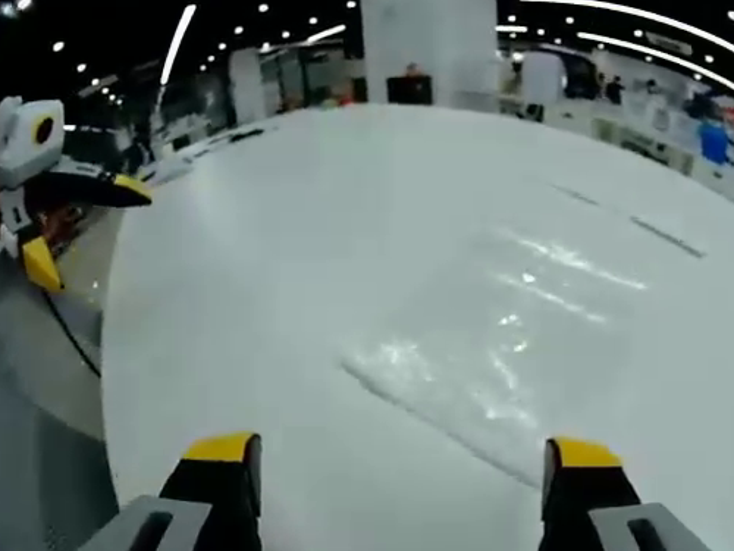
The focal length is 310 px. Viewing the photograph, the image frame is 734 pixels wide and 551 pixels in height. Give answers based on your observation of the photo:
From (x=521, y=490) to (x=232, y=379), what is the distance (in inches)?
7.22

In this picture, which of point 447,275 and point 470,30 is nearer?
point 447,275

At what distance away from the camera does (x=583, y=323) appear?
0.603 ft

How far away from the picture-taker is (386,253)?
282 mm

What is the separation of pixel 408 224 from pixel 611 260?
0.22m

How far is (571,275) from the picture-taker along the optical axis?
227 mm

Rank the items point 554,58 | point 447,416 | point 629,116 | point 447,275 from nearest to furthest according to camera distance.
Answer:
1. point 447,416
2. point 447,275
3. point 629,116
4. point 554,58

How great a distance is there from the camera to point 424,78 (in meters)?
2.12

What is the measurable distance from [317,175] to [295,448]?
0.43m

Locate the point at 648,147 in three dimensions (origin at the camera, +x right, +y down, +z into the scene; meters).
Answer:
(3.346, -1.644, 2.366)

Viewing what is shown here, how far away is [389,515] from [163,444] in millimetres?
145

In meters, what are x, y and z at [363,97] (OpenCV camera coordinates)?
(-0.079, -1.831, 2.832)

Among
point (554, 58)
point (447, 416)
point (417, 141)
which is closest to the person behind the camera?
point (447, 416)

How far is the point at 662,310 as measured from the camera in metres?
0.17

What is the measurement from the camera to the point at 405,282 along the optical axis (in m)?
0.24

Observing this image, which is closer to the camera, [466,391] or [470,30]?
[466,391]

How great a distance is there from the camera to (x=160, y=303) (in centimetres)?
26.4

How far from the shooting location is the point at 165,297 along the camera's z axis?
0.27 meters

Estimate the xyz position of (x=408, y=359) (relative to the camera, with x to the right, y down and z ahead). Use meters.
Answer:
(0.025, 0.052, 0.186)

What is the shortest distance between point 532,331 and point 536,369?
3.2 cm

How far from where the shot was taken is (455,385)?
16.5 cm

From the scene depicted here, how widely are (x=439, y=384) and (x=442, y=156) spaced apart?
1.480ft

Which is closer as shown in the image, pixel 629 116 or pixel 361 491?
pixel 361 491
